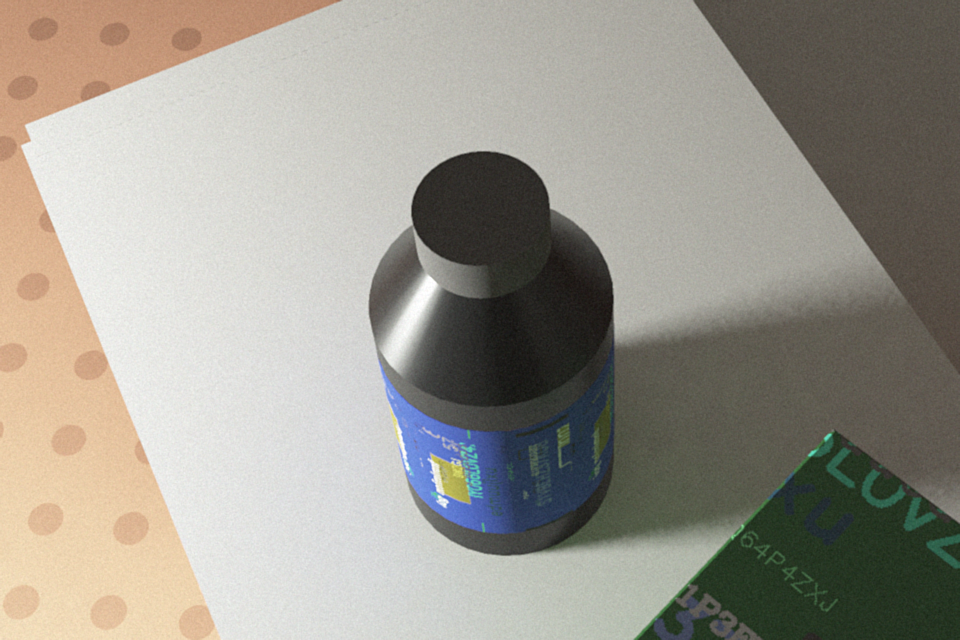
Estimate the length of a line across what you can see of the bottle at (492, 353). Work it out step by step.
Physical size: about 5.5 cm
Opposite edges: (377, 353), (613, 353)
Apparent size = 613 - 377 = 236 px
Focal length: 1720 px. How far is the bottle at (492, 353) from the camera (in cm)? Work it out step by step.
Depth = focal length * physical size / apparent size = 1720 * 5.5 / 236 = 40.1 cm
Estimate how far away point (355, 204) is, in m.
0.522
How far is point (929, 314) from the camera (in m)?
0.750
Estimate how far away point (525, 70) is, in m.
0.545
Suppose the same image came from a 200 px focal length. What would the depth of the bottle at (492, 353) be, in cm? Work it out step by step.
Depth = focal length * physical size / apparent size = 200 * 5.5 / 236 = 4.7 cm
